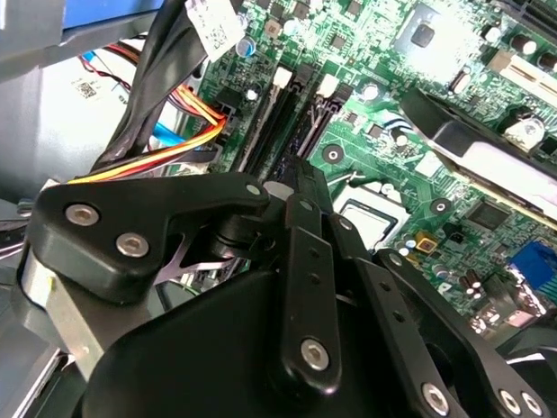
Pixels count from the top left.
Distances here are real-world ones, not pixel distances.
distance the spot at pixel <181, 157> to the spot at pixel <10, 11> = 10.2 cm.
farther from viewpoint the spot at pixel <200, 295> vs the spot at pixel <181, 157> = The spot at pixel <181, 157>.
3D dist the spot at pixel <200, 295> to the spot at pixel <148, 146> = 10.4 cm.
